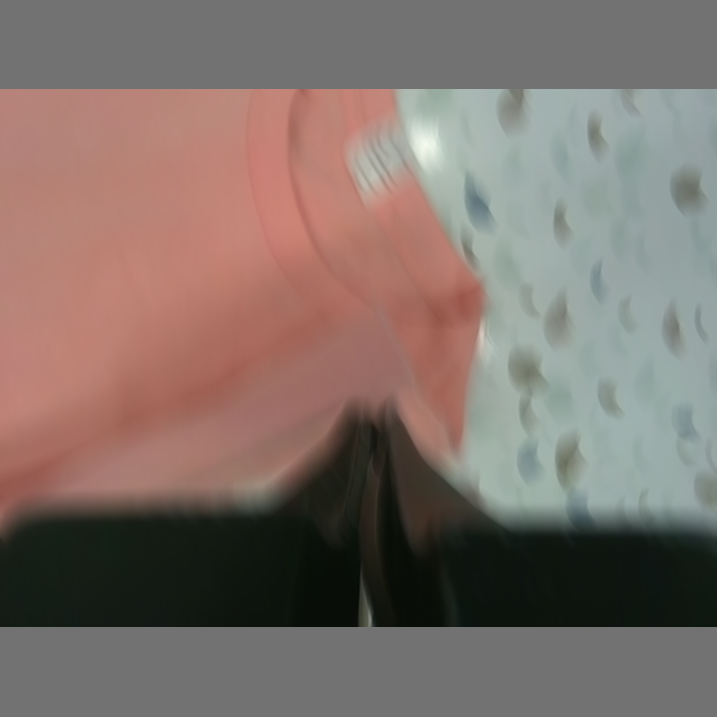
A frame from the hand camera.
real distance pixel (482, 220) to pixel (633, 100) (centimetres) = 10
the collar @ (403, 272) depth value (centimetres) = 27
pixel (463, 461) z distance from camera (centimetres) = 30
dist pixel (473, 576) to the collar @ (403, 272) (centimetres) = 25
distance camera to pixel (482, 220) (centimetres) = 27
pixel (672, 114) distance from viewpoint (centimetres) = 27
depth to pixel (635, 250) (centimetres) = 28
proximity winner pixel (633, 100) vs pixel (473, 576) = pixel (473, 576)
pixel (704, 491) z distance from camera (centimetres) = 33
